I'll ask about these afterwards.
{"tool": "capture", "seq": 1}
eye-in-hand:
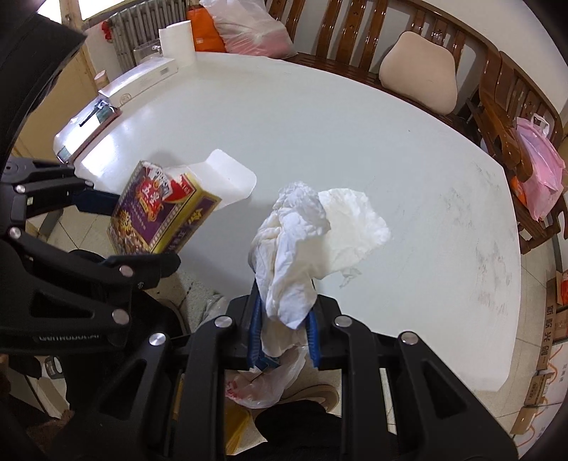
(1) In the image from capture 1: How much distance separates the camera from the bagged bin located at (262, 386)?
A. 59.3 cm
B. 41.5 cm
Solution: B
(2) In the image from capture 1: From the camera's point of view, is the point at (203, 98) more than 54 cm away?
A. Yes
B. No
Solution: B
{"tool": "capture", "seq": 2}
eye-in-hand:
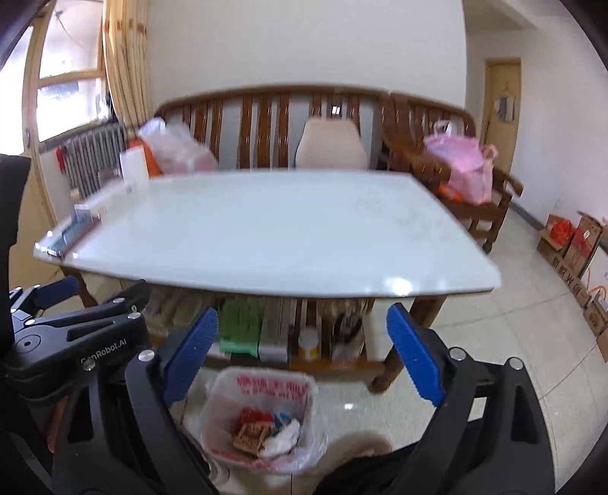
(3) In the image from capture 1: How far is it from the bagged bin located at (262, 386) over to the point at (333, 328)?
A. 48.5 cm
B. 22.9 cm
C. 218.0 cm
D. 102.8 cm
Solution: A
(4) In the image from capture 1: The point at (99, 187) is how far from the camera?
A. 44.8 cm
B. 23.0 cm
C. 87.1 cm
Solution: B
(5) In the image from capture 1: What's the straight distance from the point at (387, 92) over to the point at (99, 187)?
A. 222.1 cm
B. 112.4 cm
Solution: B
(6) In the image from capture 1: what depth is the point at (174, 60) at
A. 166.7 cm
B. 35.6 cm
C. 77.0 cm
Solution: B
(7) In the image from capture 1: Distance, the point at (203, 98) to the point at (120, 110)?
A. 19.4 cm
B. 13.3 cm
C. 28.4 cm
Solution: A
